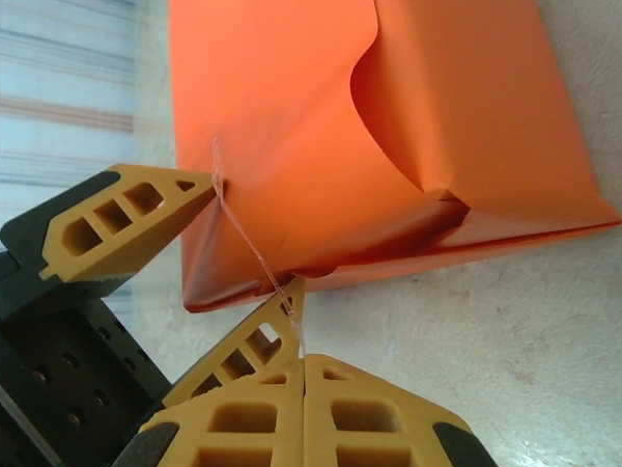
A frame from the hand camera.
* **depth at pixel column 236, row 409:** 72 mm
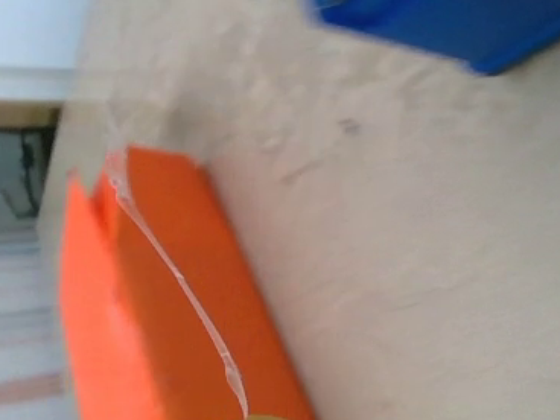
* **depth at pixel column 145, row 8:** 427 mm
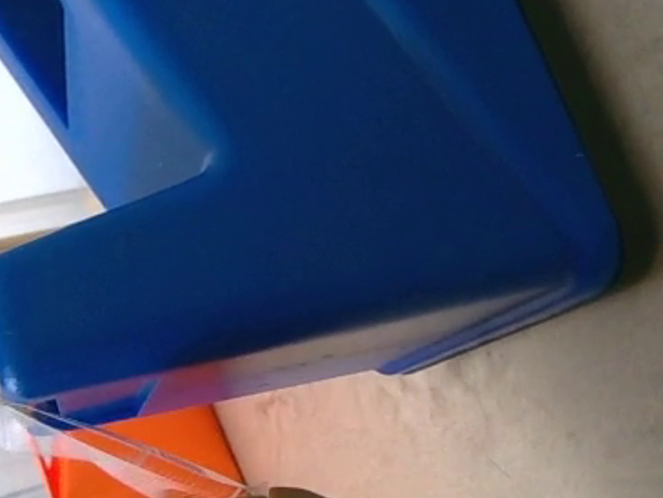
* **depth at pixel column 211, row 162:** 68 mm
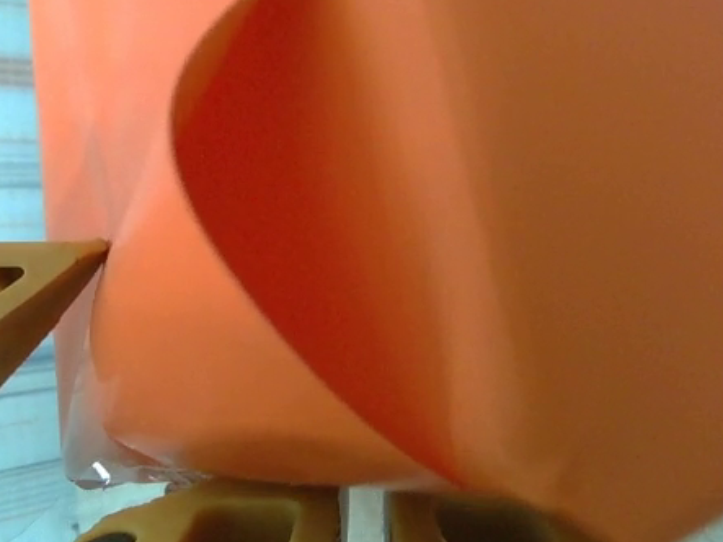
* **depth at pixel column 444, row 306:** 33 mm
